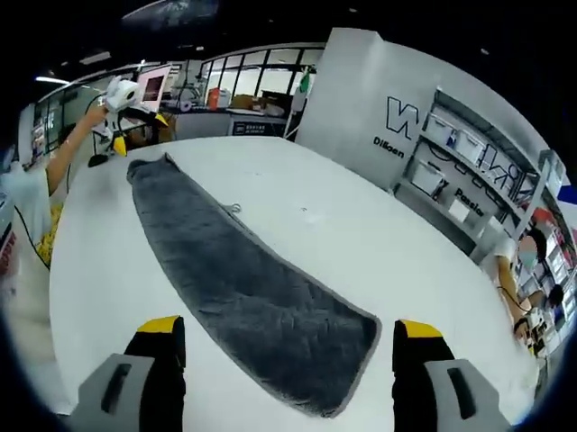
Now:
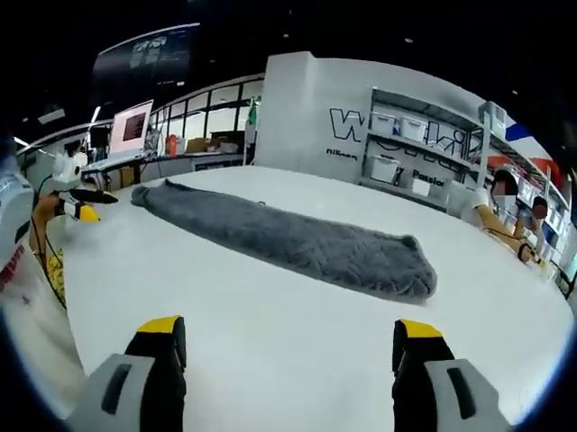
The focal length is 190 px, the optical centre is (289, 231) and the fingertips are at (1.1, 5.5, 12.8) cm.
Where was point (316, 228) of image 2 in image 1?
[263, 269]
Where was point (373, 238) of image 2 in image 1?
[327, 304]
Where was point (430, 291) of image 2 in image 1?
[323, 415]
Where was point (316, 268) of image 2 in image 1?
[218, 332]
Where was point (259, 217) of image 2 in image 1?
[210, 234]
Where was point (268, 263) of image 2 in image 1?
[183, 302]
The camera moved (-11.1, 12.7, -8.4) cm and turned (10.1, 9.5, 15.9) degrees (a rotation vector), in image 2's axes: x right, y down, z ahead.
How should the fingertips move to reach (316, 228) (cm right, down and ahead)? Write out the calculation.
In image 1: (263, 269)
Lens distortion: small
Without the rotation = (263, 269) rotated by (-10.1, -9.5, -15.9) degrees = (245, 318)
Disparity in y = 318 - 228 = 90 px
Pixels from centre = 318 - 231 = 87 px
Depth = (focal length * move down - pixels from centre * move ahead) / disparity = (190 * 12.7 - 87 * (-8.4)) / 90 = (2413 - (-730.8)) / 90 = 3143.8 / 90 = 34.9 cm
Right of the camera = (x - centre x) * depth / focal length = (316 - 289) * 34.9 / 190 = 5.0 cm
Down from the camera = (y - centre y) * depth / focal length = (228 - 231) * 34.9 / 190 = -0.6 cm
From the fingertips = (right, down, depth) - fingertips = (5.0, -0.6, 34.9) - (1.1, 5.5, 12.8) = (3.9, -6.1, 22.1) cm
Between the fingers? no
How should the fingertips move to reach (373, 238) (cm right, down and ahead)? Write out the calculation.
In image 1: (327, 304)
Lens distortion: small
Without the rotation = (327, 304) rotated by (-10.1, -9.5, -15.9) degrees = (321, 332)
Disparity in y = 332 - 238 = 94 px
Pixels from centre = 332 - 231 = 101 px
Depth = (focal length * move down - pixels from centre * move ahead) / disparity = (190 * 12.7 - 101 * (-8.4)) / 94 = (2413 - (-848.4)) / 94 = 3261.4 / 94 = 34.7 cm
Right of the camera: about 16.4 cm
Down from the camera: about 1.3 cm
From the fingertips = (right, down, depth) - fingertips = (16.4, 1.3, 34.7) - (1.1, 5.5, 12.8) = (15.3, -4.2, 21.9) cm
Between the fingers? no
